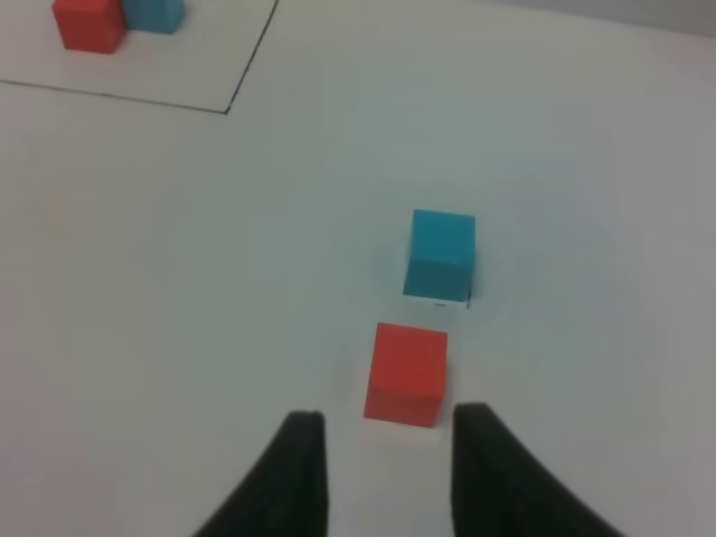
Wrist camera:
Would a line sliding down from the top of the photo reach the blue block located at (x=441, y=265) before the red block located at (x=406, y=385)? Yes
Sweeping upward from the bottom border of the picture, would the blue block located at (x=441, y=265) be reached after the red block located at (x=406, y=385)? Yes
